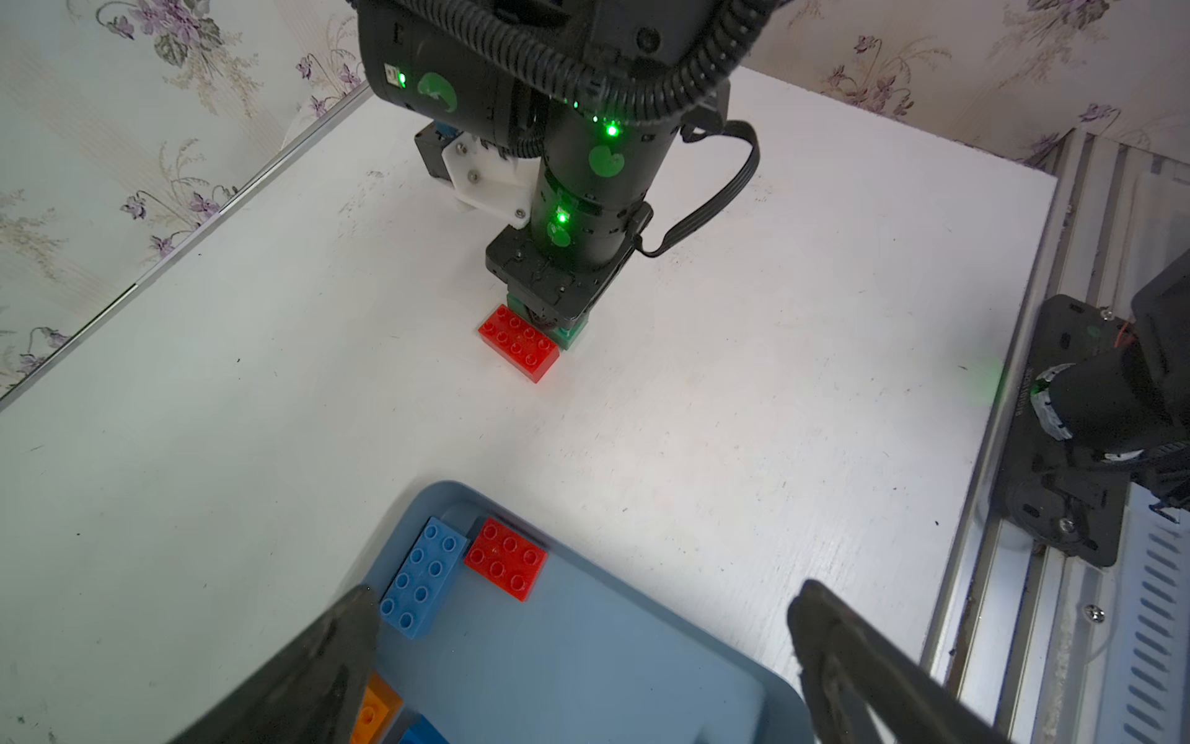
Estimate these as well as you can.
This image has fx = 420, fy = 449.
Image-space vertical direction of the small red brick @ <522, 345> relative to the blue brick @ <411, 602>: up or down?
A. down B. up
B
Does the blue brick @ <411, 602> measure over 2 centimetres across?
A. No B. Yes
B
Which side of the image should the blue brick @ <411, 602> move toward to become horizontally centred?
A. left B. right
B
